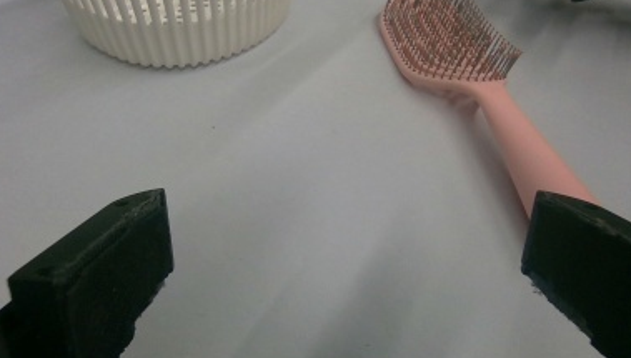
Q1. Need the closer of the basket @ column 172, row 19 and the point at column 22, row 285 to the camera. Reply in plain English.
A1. Between the point at column 22, row 285 and the basket @ column 172, row 19, the nearer to the camera turns out to be the point at column 22, row 285.

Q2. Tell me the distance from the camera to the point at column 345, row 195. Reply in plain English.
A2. The camera's distance to the point at column 345, row 195 comes out to 181 millimeters.

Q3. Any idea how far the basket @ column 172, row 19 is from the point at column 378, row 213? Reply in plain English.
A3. The estimated distance from the point at column 378, row 213 to the basket @ column 172, row 19 is 149 millimeters.

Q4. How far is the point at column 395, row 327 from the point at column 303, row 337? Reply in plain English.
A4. The Euclidean distance from the point at column 395, row 327 to the point at column 303, row 337 measures 37 millimeters.

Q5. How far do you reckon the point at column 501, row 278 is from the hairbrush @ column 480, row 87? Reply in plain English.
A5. Going straight from the point at column 501, row 278 to the hairbrush @ column 480, row 87 covers 112 millimeters.

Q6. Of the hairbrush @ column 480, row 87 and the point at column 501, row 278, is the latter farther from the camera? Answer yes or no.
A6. No.

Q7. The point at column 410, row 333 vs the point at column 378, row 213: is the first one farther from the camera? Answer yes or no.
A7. No.

